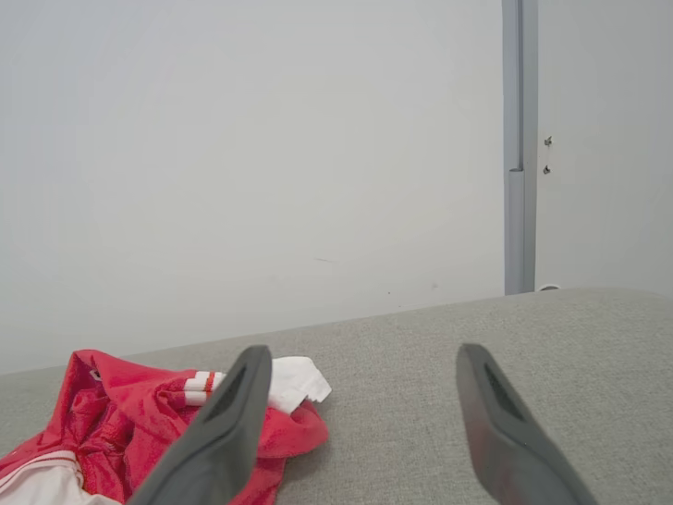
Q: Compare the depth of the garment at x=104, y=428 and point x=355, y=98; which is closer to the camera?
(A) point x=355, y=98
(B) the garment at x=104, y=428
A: B
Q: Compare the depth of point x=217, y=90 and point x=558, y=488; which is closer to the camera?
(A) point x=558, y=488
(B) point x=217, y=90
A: A
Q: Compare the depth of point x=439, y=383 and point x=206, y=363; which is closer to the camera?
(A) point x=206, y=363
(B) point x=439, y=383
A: B
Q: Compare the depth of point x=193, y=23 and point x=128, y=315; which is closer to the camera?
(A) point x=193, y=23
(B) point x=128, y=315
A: A
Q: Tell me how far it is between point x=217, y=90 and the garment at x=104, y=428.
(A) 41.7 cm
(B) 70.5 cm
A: A
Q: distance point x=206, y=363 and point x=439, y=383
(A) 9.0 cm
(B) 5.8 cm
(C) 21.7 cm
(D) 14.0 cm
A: C
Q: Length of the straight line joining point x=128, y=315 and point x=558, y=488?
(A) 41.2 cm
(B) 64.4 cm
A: B
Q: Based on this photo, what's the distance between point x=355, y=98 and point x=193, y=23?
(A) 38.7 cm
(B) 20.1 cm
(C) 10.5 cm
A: B
